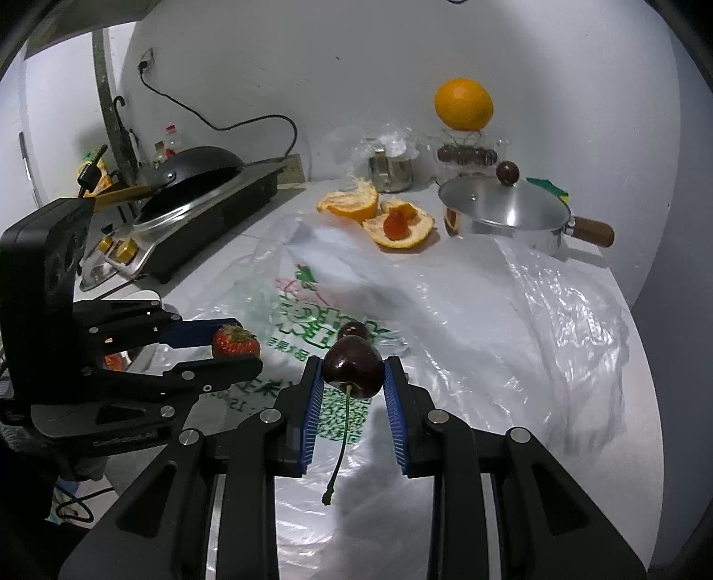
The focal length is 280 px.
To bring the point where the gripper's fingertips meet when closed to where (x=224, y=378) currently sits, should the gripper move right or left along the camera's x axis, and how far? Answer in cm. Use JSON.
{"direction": "left", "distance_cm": 7.2}

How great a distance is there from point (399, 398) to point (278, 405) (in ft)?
0.138

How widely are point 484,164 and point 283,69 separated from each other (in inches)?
20.13

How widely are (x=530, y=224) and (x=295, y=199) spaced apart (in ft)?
1.511

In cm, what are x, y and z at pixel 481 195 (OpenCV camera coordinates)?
(15.0, -11.3, 27.9)

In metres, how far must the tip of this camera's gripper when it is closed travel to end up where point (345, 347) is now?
0.020

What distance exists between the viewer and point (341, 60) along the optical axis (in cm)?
43.2

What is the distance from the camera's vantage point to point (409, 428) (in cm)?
7.5

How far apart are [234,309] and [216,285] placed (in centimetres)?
3.1

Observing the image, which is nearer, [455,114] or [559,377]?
[559,377]

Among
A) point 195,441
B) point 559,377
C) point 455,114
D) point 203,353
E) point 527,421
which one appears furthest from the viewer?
point 455,114

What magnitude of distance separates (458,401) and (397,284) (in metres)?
0.094

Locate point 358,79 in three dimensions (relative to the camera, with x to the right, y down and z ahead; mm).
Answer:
(12, -450, 453)

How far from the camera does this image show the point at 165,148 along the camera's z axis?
626 mm

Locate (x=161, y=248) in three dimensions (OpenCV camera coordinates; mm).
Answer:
(-286, -65, 335)

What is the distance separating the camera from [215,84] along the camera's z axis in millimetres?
541

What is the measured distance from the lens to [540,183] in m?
0.423

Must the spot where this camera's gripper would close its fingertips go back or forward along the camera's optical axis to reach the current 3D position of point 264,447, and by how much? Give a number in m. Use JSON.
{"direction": "back", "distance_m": 0.065}

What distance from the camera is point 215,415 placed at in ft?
0.633

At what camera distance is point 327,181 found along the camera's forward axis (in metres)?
0.629

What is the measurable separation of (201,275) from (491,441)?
42.0cm

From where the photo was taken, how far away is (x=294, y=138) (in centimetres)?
55.8

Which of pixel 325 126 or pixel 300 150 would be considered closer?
pixel 325 126

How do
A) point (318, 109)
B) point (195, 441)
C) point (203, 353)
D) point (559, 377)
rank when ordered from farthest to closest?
point (318, 109) → point (203, 353) → point (559, 377) → point (195, 441)

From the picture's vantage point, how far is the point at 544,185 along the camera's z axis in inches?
16.28

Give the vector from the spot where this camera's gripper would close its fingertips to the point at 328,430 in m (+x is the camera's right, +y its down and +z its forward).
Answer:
(-0.018, 0.061, 0.048)

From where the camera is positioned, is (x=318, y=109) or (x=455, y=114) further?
(x=318, y=109)
